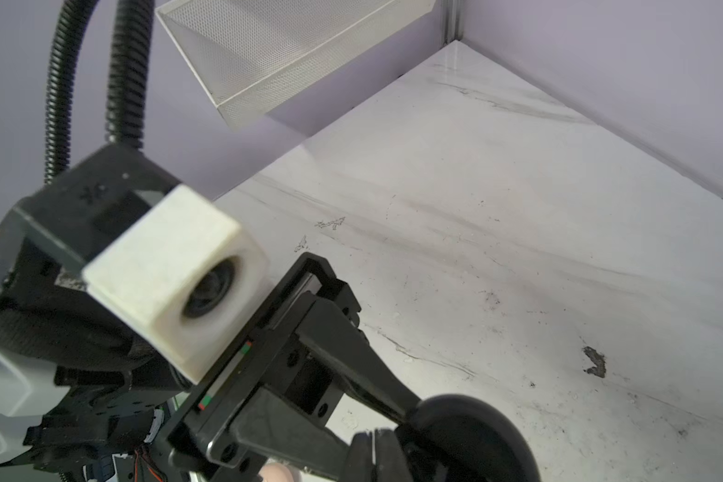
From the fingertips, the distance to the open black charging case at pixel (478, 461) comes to 3.4 cm.
